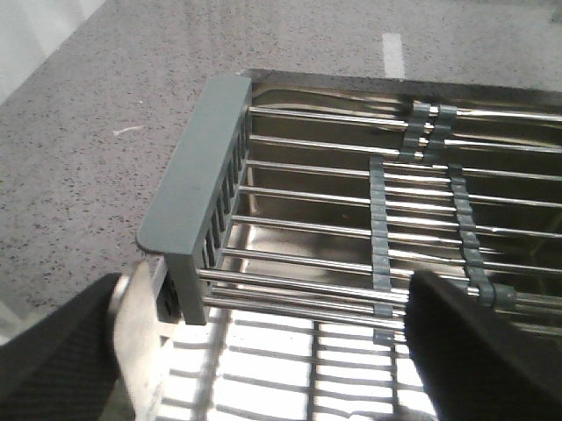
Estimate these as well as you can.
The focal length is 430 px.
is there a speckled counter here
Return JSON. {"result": true}
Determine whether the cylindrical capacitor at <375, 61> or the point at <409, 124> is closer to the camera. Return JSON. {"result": null}
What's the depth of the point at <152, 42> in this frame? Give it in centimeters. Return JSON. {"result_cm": 41.1}
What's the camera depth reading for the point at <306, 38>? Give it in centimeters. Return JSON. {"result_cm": 41.9}
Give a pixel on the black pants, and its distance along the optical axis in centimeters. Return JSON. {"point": null, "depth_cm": null}
